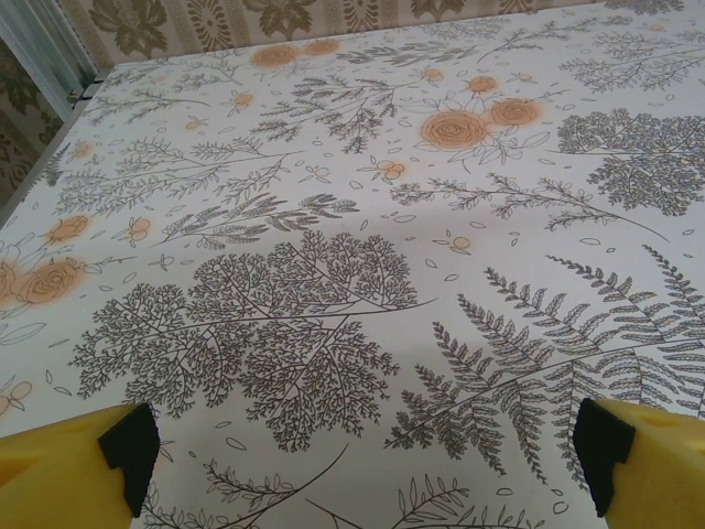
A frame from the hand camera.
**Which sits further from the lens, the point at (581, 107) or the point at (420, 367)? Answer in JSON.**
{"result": "point at (581, 107)"}

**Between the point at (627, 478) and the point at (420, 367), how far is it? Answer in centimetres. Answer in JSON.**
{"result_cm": 9.6}

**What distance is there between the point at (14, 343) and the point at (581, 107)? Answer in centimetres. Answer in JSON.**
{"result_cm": 33.5}

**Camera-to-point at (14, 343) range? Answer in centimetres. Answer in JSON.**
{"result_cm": 20.0}

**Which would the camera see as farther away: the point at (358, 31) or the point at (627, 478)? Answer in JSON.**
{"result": "point at (358, 31)"}

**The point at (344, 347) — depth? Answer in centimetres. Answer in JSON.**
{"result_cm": 17.9}

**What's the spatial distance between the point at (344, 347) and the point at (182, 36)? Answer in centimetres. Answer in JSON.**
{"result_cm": 37.6}

